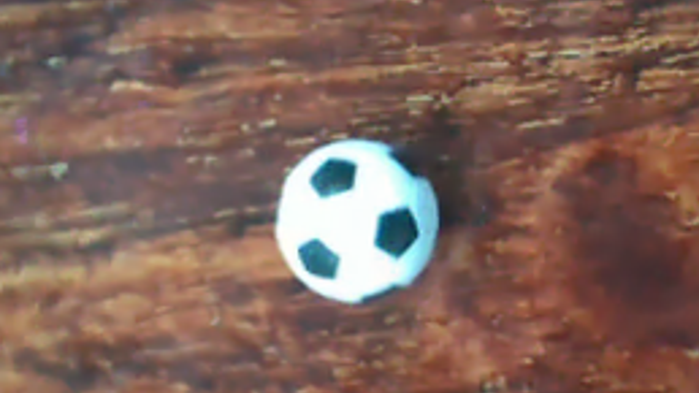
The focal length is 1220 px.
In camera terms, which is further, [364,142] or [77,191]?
[77,191]

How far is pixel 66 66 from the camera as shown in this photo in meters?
0.30

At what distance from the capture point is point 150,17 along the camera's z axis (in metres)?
0.30

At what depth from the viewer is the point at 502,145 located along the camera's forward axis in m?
0.29

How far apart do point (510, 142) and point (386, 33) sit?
39mm

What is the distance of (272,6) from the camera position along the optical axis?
0.29 m

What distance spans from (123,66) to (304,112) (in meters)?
0.04

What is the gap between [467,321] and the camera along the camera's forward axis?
11.47 inches

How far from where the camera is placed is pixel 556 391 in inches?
11.38

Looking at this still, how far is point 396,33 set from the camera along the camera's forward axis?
0.956 ft

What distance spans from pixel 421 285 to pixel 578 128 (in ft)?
0.17

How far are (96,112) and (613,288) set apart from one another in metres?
0.13

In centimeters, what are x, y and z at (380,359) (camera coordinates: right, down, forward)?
(0.7, 3.9, 29.4)

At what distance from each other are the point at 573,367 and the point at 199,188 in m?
0.10

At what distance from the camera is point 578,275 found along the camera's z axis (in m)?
0.29

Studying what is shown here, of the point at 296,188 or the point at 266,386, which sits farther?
the point at 266,386

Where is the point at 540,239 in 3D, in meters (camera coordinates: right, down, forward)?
(0.045, 0.010, 0.289)

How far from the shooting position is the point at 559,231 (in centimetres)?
28.8

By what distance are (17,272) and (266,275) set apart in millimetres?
58

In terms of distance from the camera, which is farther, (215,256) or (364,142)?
(215,256)

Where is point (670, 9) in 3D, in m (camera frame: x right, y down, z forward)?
(0.076, -0.044, 0.284)
